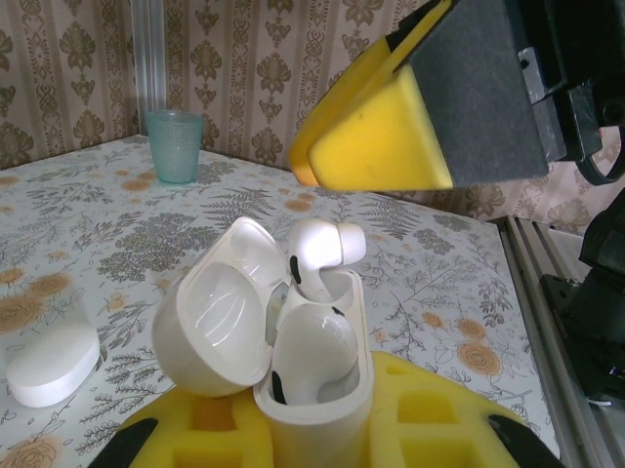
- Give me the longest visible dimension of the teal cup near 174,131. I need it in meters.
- 0.116 meters.
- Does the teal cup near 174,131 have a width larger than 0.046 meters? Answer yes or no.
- Yes.
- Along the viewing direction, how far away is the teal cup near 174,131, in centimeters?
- 53.2 centimeters.
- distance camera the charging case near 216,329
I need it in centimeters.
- 6.4 centimeters.
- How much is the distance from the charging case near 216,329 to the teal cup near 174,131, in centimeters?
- 52.8 centimeters.
